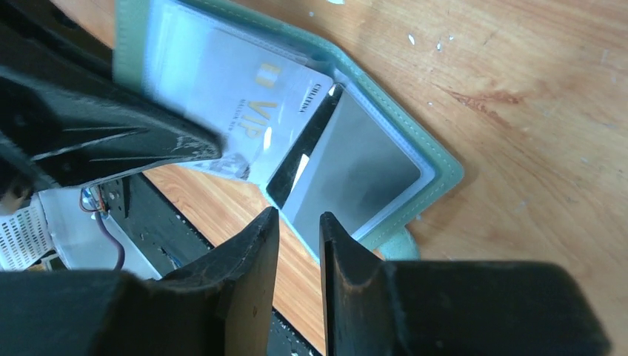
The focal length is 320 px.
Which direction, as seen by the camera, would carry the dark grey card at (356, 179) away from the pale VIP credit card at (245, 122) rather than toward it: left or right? Right.
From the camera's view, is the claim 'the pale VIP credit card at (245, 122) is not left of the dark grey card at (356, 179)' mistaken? Yes.
